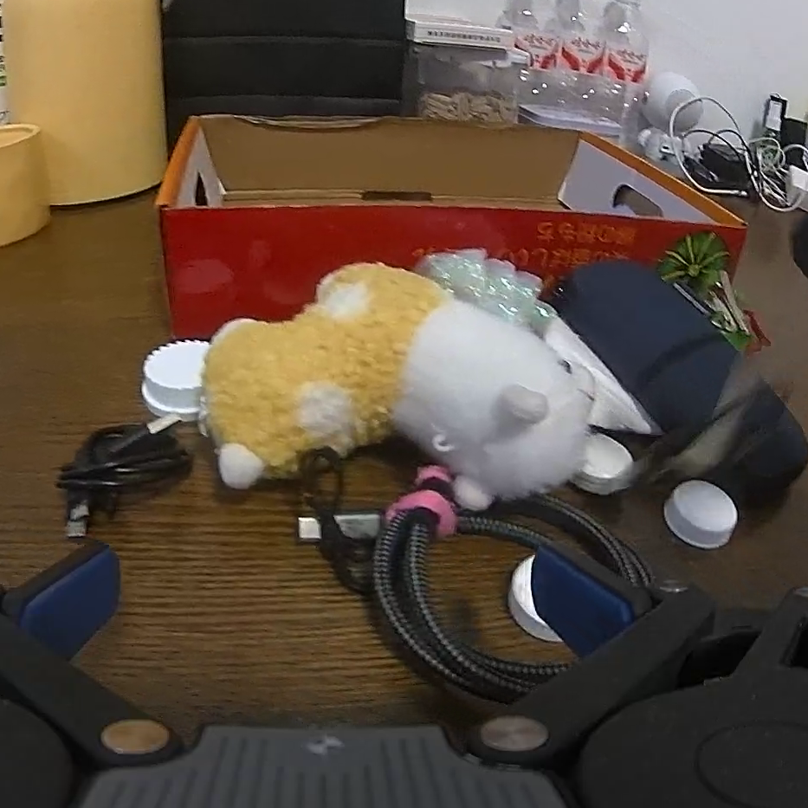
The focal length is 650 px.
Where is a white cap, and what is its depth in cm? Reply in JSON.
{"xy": [175, 382], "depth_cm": 26.0}
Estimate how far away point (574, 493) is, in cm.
23.4
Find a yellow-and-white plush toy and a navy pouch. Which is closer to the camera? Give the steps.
Yellow-and-white plush toy: pixel (383, 382), depth ~ 21.8 cm
Navy pouch: pixel (651, 339), depth ~ 25.5 cm
Comparison: 21.8 < 25.5
Answer: yellow-and-white plush toy
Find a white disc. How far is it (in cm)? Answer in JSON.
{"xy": [699, 512], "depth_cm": 21.0}
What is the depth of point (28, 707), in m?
0.07
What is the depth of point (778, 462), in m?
0.22
